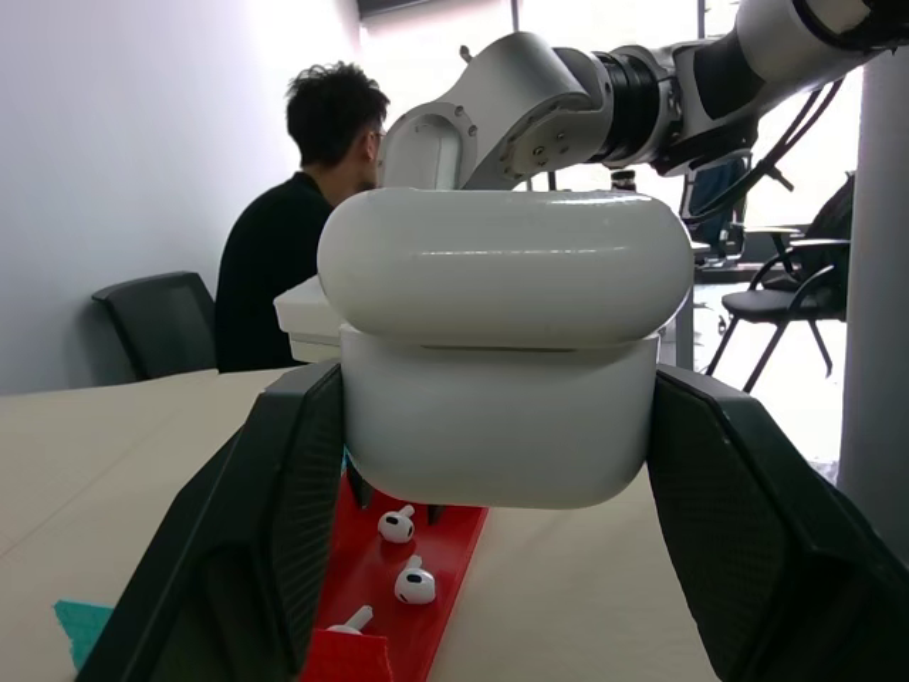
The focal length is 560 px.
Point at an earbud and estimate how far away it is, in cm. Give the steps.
Location: (415, 586)
Opposite edges: (396, 580), (433, 580)
Span in pixels = 433 - 396 = 37 px
True span: about 1.7 cm
Distance from the camera = focal length * true span / span in pixels = 560 * 1.7 / 37 = 25.7 cm
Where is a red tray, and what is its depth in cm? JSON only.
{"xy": [364, 561], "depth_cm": 29.5}
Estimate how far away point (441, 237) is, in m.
0.08
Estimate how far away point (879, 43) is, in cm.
24.2
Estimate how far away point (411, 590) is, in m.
0.25
